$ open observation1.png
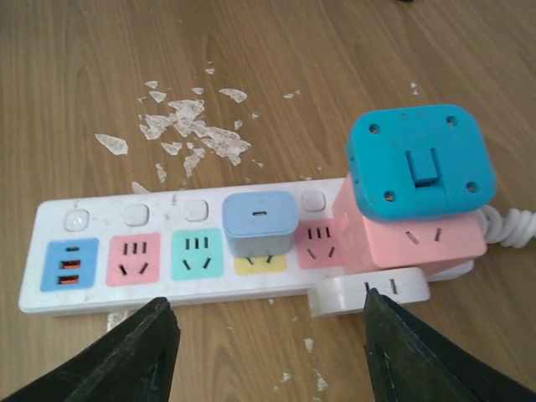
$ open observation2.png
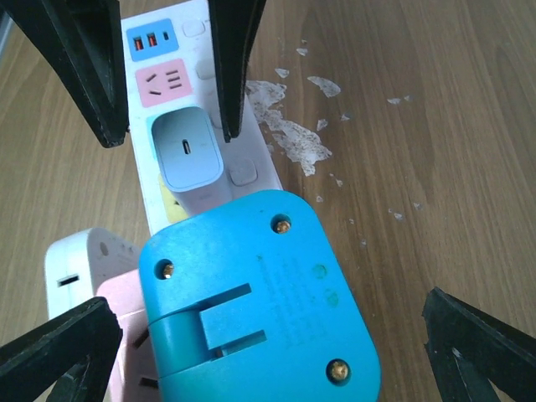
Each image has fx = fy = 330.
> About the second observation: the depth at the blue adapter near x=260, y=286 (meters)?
0.088 m
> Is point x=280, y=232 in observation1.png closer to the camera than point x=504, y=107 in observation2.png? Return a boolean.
True
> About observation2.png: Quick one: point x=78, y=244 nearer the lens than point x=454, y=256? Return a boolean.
True
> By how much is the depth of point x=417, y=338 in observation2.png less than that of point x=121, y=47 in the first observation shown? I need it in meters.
0.160 m
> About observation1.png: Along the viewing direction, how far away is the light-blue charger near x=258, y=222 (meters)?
0.184 m
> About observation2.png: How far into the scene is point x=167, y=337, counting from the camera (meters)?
0.087 m
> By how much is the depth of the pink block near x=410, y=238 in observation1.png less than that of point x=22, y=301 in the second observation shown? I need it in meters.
0.033 m
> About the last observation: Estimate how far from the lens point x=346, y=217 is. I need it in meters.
0.208 m
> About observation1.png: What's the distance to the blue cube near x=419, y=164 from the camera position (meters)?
0.159 m
